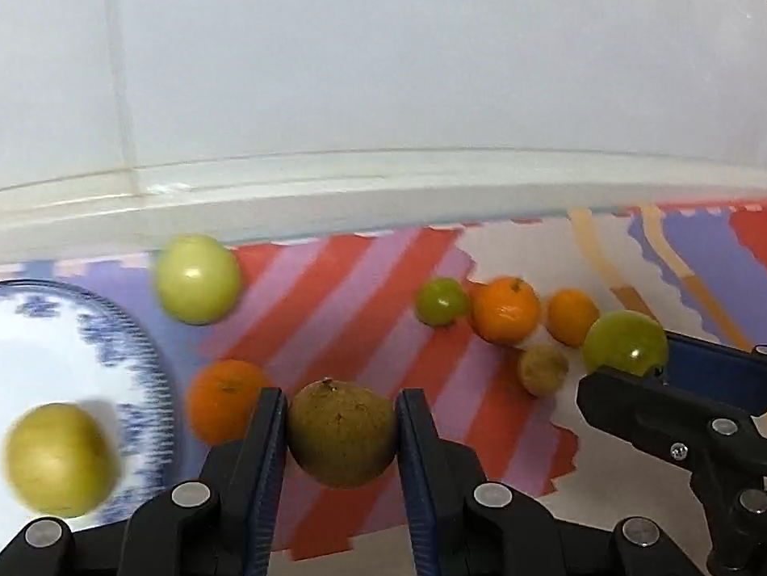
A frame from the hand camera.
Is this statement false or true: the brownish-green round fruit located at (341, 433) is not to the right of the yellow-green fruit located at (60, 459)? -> False
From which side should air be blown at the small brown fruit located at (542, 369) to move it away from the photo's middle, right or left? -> Left
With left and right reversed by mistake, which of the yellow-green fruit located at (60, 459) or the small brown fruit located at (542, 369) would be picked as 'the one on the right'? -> The yellow-green fruit
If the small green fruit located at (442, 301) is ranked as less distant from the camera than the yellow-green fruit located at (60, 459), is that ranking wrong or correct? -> Wrong
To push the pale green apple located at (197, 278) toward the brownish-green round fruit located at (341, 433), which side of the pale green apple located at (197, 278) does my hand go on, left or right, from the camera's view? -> Left
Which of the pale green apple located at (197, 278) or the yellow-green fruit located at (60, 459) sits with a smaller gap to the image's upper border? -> The pale green apple
